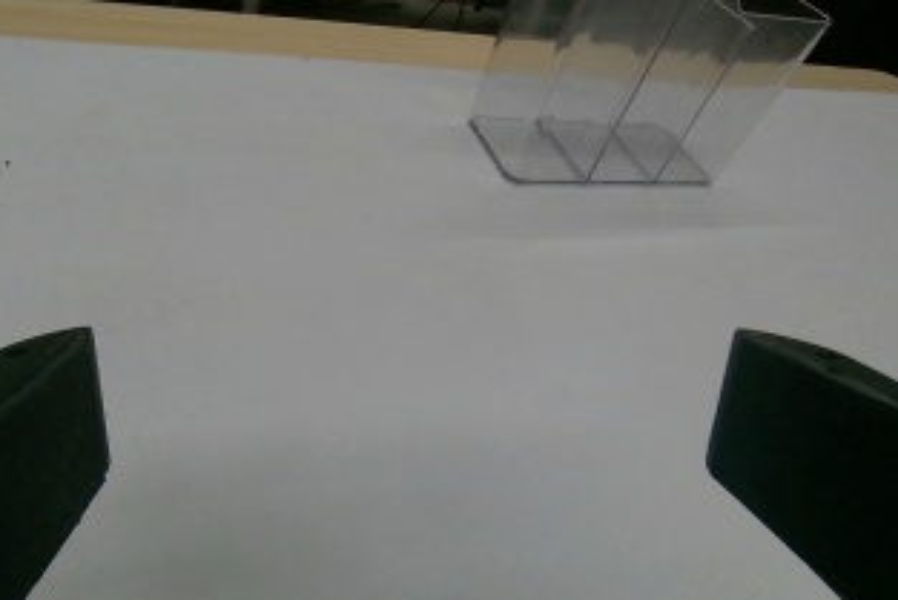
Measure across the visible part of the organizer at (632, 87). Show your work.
True size: about 14.4 cm
Edge pixels: (477, 91), (776, 91)
Size in the image = 776 - 477 = 299 px
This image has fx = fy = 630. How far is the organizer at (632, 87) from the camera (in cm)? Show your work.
Depth = focal length * true size / size in the image = 630 * 14.4 / 299 = 30.3 cm
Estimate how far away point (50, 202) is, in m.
0.229
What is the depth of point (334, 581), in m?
0.161
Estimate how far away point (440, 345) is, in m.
0.220
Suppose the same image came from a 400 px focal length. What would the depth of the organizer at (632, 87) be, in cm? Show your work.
Depth = focal length * true size / size in the image = 400 * 14.4 / 299 = 19.3 cm
